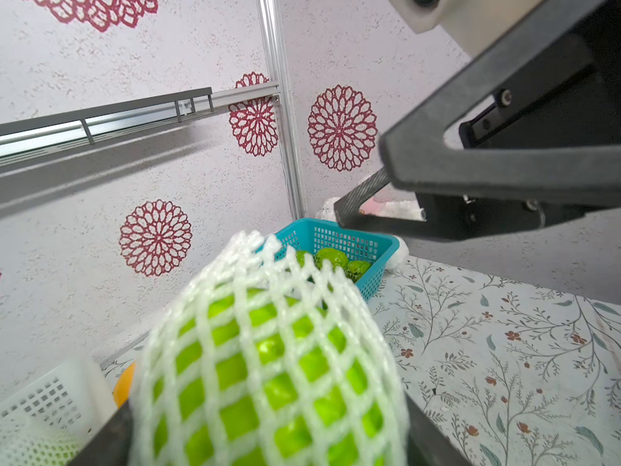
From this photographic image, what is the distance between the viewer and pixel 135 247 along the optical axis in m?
0.531

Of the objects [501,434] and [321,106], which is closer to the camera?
[501,434]

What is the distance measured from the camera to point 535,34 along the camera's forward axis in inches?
2.84

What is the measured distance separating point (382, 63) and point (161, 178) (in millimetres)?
536

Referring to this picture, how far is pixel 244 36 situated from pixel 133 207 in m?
0.487

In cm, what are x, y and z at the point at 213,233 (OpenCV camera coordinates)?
(-26.1, 0.1, 68.1)

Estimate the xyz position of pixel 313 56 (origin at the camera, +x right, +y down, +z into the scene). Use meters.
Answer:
(0.003, -0.415, 0.672)

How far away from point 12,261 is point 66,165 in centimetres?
17.5

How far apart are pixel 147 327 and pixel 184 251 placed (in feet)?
0.604

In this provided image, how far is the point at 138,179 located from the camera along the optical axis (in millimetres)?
516

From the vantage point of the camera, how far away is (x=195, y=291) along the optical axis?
0.073 metres

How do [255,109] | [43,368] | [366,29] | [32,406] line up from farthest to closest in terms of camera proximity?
[255,109]
[366,29]
[43,368]
[32,406]

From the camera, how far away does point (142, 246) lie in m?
0.541

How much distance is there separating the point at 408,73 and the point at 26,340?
87.1 centimetres

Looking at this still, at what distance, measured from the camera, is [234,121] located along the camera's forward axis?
0.682 metres

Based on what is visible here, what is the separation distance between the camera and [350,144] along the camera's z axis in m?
0.718

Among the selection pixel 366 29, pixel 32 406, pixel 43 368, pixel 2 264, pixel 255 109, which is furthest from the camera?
pixel 255 109

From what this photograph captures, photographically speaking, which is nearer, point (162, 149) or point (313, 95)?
point (162, 149)

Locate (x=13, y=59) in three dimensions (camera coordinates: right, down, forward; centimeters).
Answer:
(-45.5, -25.2, 34.3)

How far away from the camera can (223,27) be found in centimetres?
60.9

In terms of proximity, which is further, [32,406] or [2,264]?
[2,264]

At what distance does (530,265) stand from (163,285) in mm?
785

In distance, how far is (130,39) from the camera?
462 millimetres
